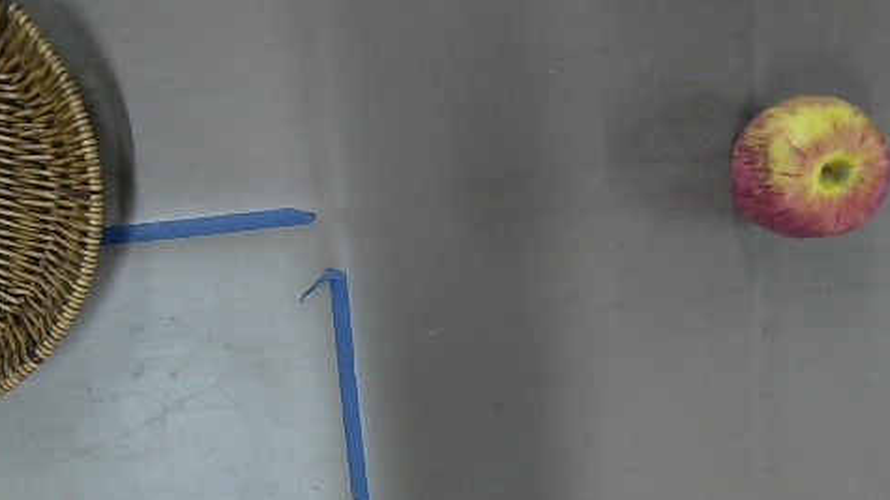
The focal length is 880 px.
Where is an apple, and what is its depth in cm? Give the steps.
Pixel: (814, 165)
Edges: (812, 96), (812, 236)
Size in pixels = 236 - 96 = 140 px
Real size: about 6.9 cm
Depth = focal length * real size / size in pixels = 880 * 6.9 / 140 = 43.4 cm
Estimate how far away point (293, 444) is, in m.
0.51
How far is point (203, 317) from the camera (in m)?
0.49
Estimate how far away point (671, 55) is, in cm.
46.6
